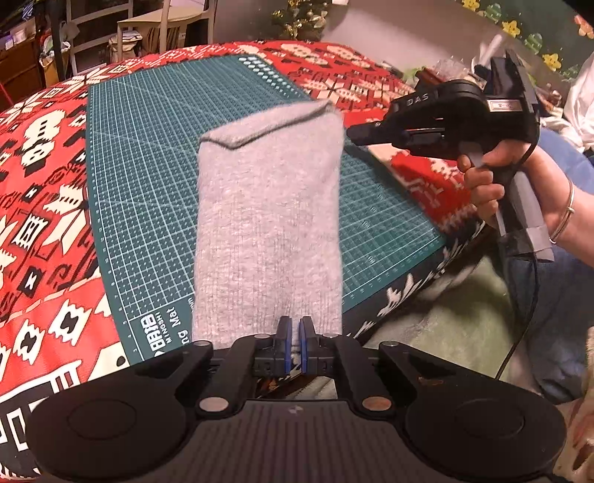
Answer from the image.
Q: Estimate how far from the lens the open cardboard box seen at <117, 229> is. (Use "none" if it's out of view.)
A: none
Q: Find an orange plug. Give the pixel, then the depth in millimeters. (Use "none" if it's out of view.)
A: none
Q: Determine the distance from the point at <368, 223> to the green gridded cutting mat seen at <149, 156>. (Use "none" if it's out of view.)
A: ~222 millimeters.
